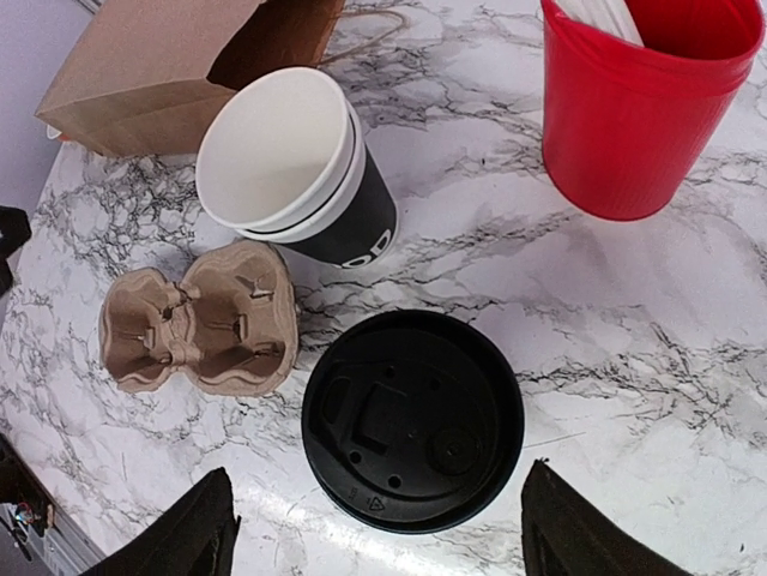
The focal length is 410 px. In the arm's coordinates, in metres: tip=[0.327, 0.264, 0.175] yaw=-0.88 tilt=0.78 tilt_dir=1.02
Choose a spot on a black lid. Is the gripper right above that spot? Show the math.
Black lid: pixel (414, 419)
Spot straight below the gripper: (417, 465)
Error right in the picture ≈ -0.001 m
Error up in the picture ≈ 0.016 m
Picture right, in the arm's axes = (cos(yaw), sin(yaw)) = (cos(-0.88), sin(-0.88)) = (0.637, -0.771)
Picture up, in the arm's axes = (-sin(yaw), cos(yaw)) = (0.771, 0.637)
Move = error right · picture right + error up · picture up = -0.001 · (0.637, -0.771) + 0.016 · (0.771, 0.637) = (0.012, 0.011) m
Target = tip + move = (0.327, 0.264) + (0.012, 0.011) = (0.339, 0.275) m
Length of the move = √(0.012² + 0.011²) = 0.016 m
Lined up (within 0.02 m)? 0.016 < 0.02, so yes
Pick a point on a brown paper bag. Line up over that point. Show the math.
Brown paper bag: pixel (152, 69)
Spot straight below the gripper: (417, 465)
Error right in the picture ≈ -0.197 m
Error up in the picture ≈ 0.264 m
Picture right, in the arm's axes = (cos(yaw), sin(yaw)) = (cos(-0.88), sin(-0.88)) = (0.637, -0.771)
Picture up, in the arm's axes = (-sin(yaw), cos(yaw)) = (0.771, 0.637)
Move = error right · picture right + error up · picture up = -0.197 · (0.637, -0.771) + 0.264 · (0.771, 0.637) = (0.078, 0.320) m
Target = tip + move = (0.327, 0.264) + (0.078, 0.320) = (0.405, 0.584) m
Length of the move = √(0.078² + 0.320²) = 0.329 m
Lined up already (within 0.02 m)? 0.329 ≥ 0.02, so no
